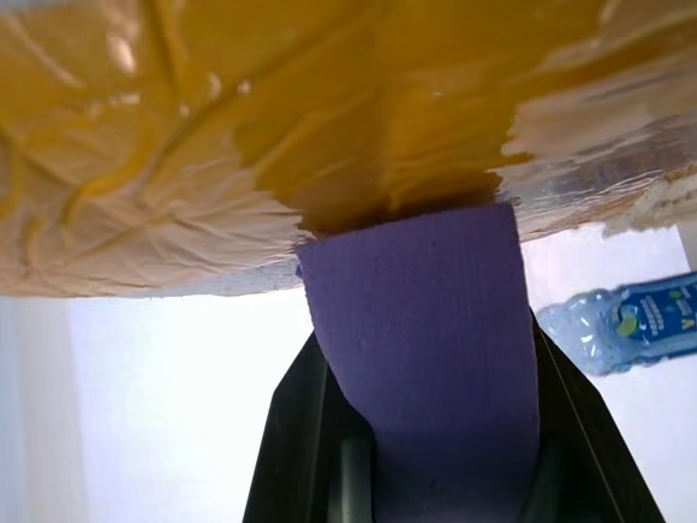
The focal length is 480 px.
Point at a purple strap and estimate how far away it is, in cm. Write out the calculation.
Location: (418, 299)
Edges: (346, 395), (535, 361)
Apparent size = √((535 − 346)² + (395 − 361)²) = 192 px
Real size ≈ 2.5 cm
Distance = focal length × real size ÷ apparent size = 480 × 2.5 ÷ 192 = 6.2 cm
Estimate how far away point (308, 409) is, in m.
0.06
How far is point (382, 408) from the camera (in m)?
0.06
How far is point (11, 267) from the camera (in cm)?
7.1
